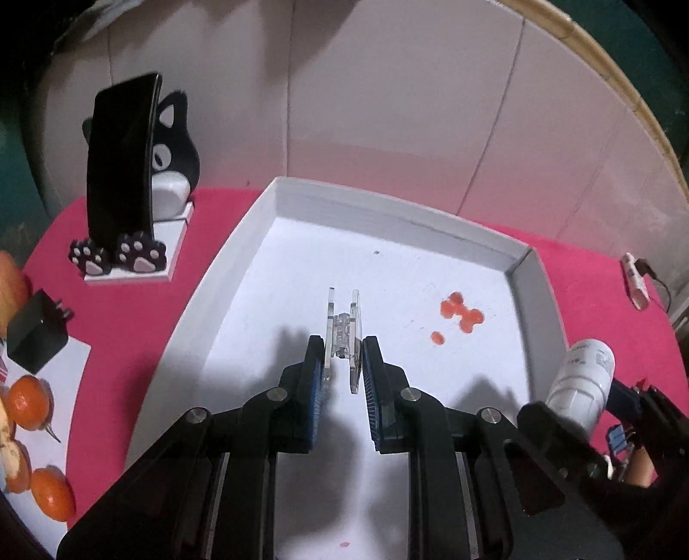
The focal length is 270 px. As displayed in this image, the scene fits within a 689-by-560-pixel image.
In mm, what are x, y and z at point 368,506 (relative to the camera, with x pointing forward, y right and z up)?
(110, 16, -127)

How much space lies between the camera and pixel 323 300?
19.2 cm

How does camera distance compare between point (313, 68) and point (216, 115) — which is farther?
point (216, 115)

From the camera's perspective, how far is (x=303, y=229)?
0.767ft

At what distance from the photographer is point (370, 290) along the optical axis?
0.668 feet

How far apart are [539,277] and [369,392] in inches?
8.11

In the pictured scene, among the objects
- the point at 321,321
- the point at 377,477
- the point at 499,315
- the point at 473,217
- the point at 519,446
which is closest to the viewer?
the point at 519,446

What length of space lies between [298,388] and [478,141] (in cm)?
26.8

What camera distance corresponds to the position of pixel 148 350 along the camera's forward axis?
14.6cm

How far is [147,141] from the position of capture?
143 mm

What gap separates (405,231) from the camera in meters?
0.229

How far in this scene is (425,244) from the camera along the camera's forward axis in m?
0.234

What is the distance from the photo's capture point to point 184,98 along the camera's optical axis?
0.148 metres

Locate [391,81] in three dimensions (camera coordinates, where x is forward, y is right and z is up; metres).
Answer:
(0.177, 0.043, 0.172)

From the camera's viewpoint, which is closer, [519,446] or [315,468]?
[519,446]

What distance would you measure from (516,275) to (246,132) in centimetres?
30.0

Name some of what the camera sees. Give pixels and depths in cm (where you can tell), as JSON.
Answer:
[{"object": "small clear acrylic stand", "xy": [342, 328]}, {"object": "black charger", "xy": [37, 332]}, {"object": "black phone", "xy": [125, 160]}, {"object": "white tray", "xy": [388, 216], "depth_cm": 22.2}, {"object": "bottle", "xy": [581, 379]}]

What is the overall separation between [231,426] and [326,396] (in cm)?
9.0
